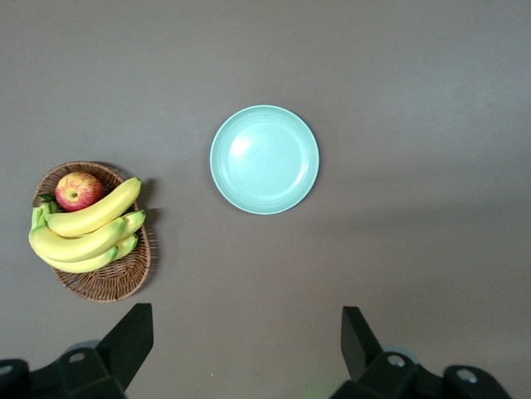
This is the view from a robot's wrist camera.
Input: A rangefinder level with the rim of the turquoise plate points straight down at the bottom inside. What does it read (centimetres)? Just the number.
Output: 1.8
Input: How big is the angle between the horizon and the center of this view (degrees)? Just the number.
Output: 81
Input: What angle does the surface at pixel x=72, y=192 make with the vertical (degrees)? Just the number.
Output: 82
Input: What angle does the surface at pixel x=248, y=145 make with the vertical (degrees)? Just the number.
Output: 89
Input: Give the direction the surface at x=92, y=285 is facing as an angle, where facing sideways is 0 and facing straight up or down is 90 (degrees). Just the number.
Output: 61
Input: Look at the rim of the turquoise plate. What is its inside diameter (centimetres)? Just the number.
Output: 18.6
